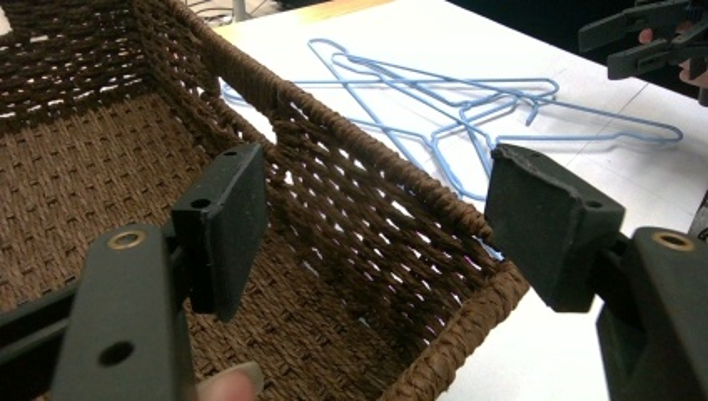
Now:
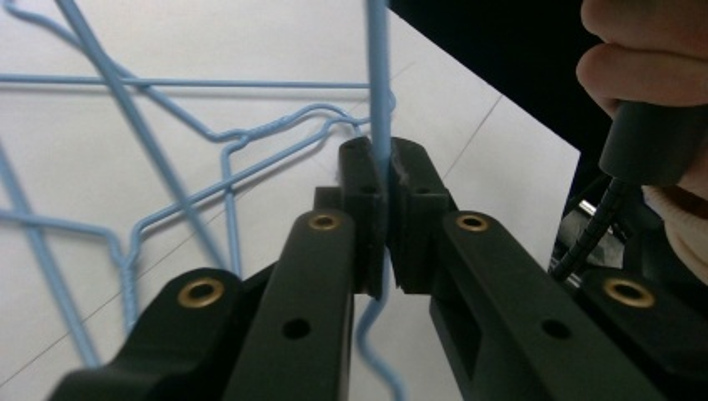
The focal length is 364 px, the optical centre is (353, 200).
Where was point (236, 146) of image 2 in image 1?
[465, 108]
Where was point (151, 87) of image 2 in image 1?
[417, 84]
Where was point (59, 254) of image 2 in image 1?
[402, 142]
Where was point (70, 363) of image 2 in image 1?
hidden
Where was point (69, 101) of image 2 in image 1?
[385, 89]
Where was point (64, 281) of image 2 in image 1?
[407, 151]
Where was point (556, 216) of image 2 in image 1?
out of view
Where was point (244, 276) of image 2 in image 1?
[487, 159]
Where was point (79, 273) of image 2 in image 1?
[412, 149]
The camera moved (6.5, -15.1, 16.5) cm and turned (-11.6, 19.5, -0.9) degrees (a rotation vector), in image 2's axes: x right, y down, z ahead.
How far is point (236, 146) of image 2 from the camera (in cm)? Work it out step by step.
Same point in image 1: (465, 108)
Lens distortion: small
Without the rotation = (465, 108) rotated by (11.6, -19.5, 0.9) degrees = (343, 31)
Parallax in y = 31 - 146 = -115 px
Pixels from centre = 31 - 200 = -169 px
Depth = (focal length * move down - pixels from centre * move ahead) / parallax = (364 * (-15.1) - (-169) * 16.5) / (-115) = (-5496.4 - (-2788.5)) / (-115) = -2707.9 / (-115) = 23.5 cm
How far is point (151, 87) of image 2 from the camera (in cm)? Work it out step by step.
Same point in image 1: (417, 84)
Lens distortion: small
Without the rotation = (417, 84) rotated by (11.6, -19.5, 0.9) degrees = (294, -4)
Parallax in x = 294 - 151 = 143 px
Pixels from centre = 294 - 353 = -59 px
Depth = (focal length * move right - pixels from centre * move ahead) / parallax = (364 * 6.5 - (-59) * 16.5) / 143 = (2366 - (-973.5)) / 143 = 3339.5 / 143 = 23.4 cm
